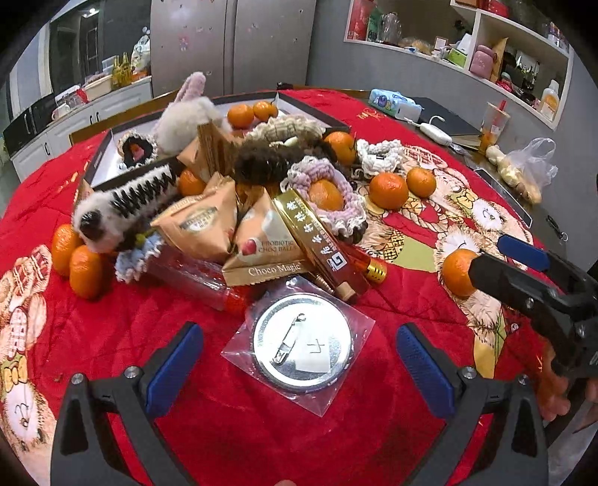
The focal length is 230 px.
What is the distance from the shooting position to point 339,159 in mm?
207

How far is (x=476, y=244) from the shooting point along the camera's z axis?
19.5 centimetres

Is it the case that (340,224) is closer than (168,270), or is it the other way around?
(168,270)

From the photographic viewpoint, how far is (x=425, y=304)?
144mm

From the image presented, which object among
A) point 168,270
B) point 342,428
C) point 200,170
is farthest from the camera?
point 200,170

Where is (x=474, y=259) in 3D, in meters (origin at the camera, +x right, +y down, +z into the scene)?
(0.088, 0.002, 0.091)

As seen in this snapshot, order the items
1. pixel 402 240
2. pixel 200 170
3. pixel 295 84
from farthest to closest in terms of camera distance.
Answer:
1. pixel 295 84
2. pixel 402 240
3. pixel 200 170

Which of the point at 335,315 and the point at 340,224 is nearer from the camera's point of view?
the point at 335,315

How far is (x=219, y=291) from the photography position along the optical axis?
0.390ft

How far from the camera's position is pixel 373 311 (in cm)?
13.7

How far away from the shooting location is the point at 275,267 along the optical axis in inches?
4.85

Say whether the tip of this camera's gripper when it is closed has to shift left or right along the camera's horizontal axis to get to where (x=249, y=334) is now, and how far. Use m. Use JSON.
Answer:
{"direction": "left", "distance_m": 0.026}

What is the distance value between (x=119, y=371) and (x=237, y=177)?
145 mm

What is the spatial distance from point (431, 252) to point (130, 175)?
0.273 m

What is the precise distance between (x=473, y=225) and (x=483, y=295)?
105 millimetres

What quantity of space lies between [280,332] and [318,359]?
0.92 inches

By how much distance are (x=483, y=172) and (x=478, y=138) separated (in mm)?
274

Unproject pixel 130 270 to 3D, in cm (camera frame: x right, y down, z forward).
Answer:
(-10.1, 0.9, 11.0)

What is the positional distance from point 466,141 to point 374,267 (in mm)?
650

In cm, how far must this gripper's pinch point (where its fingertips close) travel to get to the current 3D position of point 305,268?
2.8

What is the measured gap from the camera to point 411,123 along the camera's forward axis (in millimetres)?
466

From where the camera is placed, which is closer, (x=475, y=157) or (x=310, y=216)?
(x=310, y=216)

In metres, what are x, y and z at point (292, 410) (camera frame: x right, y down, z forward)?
(-0.003, 0.078, 0.097)

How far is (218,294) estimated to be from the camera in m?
0.119

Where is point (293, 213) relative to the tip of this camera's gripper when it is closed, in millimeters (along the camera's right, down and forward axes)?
(-3, -60, 5)

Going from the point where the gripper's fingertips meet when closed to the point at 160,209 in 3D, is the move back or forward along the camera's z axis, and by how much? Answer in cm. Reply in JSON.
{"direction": "forward", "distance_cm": 2.0}

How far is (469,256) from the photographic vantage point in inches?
5.63
